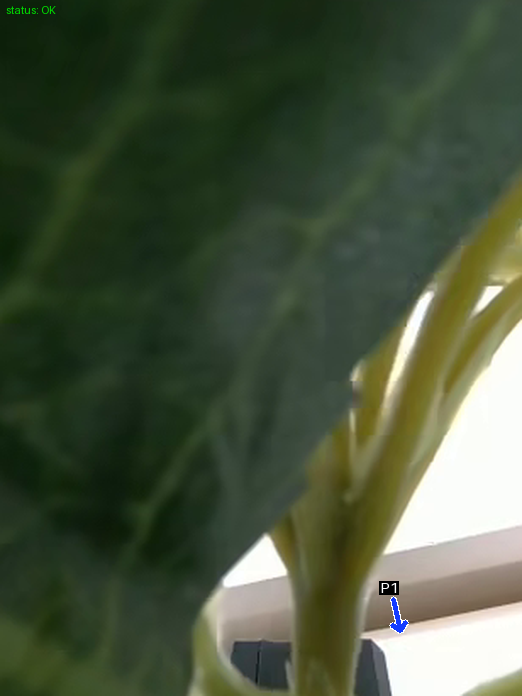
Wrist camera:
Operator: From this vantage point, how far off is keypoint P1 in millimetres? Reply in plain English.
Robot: Keypoint P1 sits about 230 mm away.
